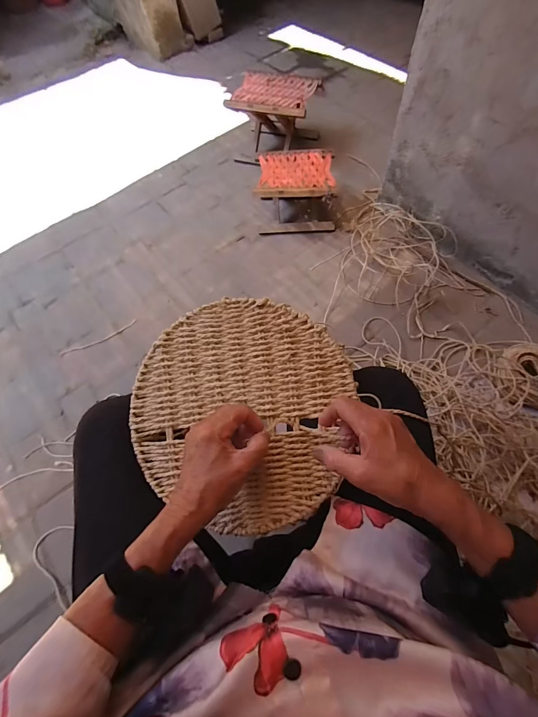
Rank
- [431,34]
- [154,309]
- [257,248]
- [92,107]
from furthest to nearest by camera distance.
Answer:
[92,107] > [257,248] > [154,309] > [431,34]

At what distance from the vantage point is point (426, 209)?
1.141 m

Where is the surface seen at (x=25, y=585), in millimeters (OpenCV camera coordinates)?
(-565, 527, 813)

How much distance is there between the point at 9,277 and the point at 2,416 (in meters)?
0.544

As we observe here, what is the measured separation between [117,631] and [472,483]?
77.2 cm

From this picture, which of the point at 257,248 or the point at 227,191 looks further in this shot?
the point at 227,191

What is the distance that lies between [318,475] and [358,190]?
128.6cm

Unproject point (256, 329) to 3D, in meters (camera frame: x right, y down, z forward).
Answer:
(-0.016, -0.038, 0.431)

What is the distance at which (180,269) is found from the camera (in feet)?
4.000

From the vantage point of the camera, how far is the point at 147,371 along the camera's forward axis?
44.3 cm

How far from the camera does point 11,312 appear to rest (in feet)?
3.881

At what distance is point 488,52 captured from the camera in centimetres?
73.8

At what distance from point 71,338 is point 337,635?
3.747ft

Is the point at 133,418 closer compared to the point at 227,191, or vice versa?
the point at 133,418

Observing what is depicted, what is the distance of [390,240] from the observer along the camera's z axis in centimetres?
121.3

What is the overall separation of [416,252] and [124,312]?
1.046 meters

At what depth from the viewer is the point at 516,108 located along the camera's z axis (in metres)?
0.768

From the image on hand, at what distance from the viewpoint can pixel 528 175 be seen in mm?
838

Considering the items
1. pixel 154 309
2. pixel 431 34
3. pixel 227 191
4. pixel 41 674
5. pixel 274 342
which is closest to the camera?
pixel 41 674

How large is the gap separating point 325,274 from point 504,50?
2.255ft

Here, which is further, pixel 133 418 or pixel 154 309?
pixel 154 309

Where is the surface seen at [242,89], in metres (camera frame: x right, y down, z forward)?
(-0.106, -1.073, 1.311)

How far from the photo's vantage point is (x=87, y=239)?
4.212ft
